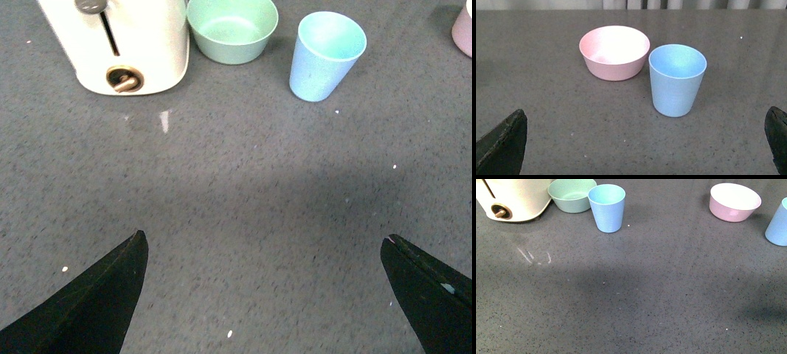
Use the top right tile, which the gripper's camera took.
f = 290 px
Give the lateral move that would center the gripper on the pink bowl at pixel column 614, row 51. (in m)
left: 0.021 metres

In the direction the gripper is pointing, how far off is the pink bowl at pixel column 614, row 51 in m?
0.396 metres

